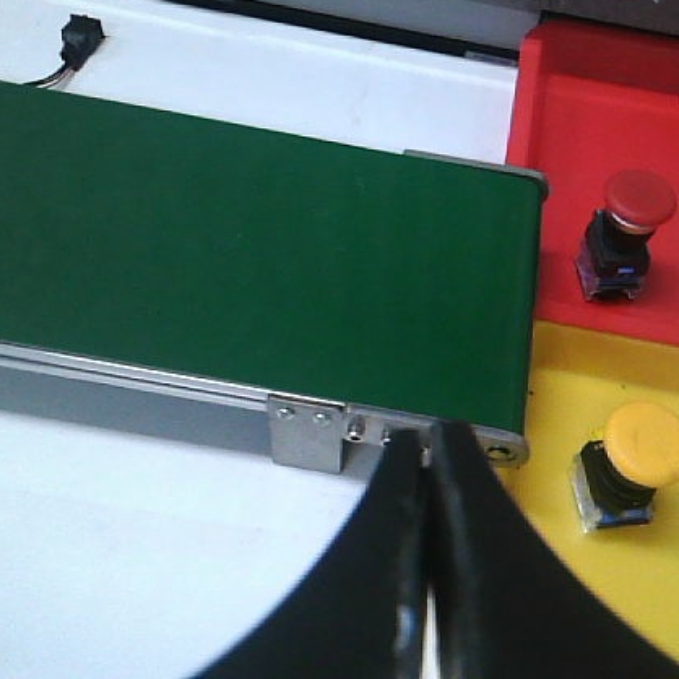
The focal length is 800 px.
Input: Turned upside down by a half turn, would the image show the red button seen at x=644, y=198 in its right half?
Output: No.
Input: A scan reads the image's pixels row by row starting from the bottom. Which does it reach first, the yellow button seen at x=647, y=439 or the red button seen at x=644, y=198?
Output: The yellow button.
